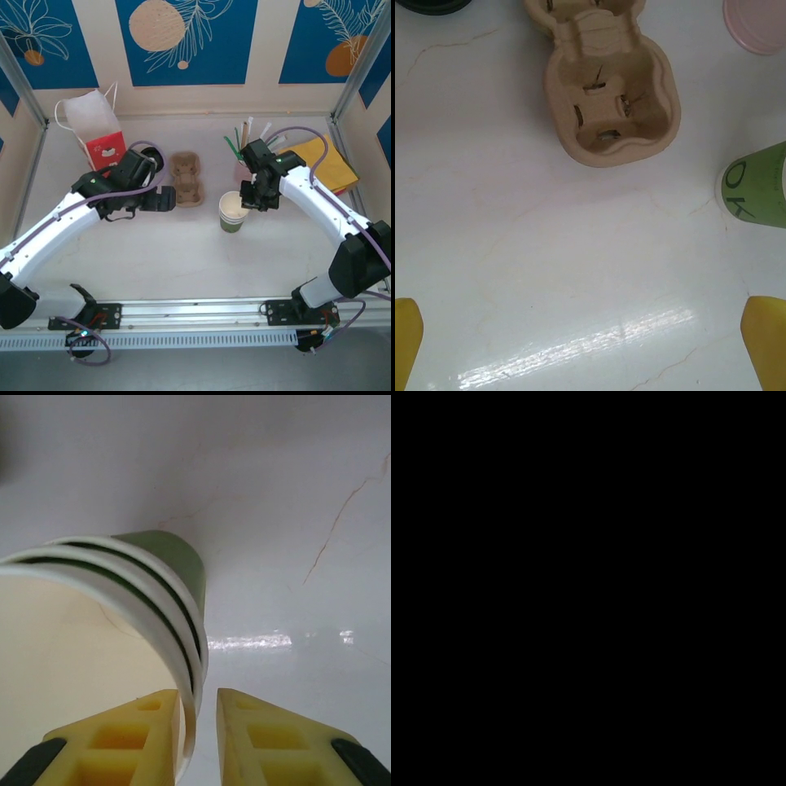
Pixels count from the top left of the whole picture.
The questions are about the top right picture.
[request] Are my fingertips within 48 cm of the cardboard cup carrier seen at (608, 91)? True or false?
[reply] True
